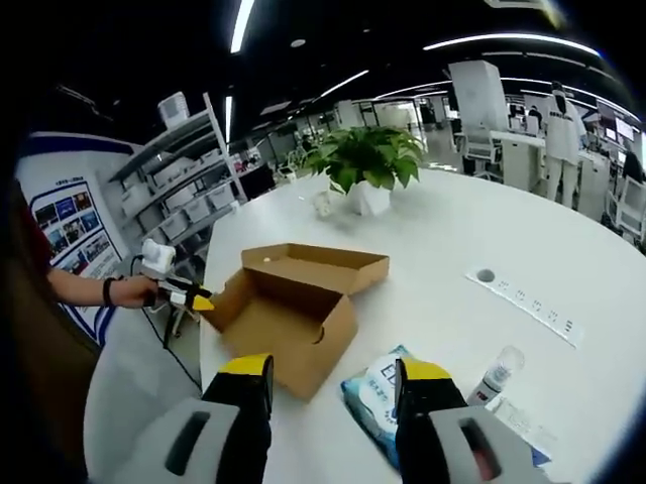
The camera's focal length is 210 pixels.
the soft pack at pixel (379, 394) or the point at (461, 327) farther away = The point at (461, 327)
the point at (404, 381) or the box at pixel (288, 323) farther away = The box at pixel (288, 323)
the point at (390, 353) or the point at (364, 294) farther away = The point at (364, 294)
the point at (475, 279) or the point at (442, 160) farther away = The point at (442, 160)
